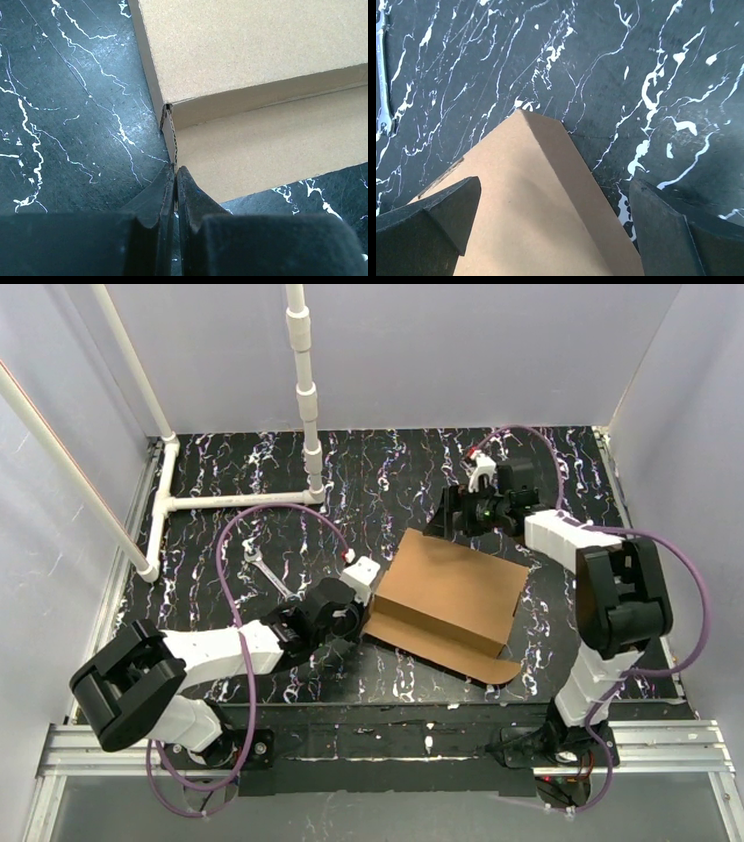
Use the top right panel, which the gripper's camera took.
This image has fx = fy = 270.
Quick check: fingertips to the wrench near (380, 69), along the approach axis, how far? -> Close to 9.9 in.
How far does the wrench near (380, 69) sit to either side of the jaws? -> Approximately 9.9 in to the left.
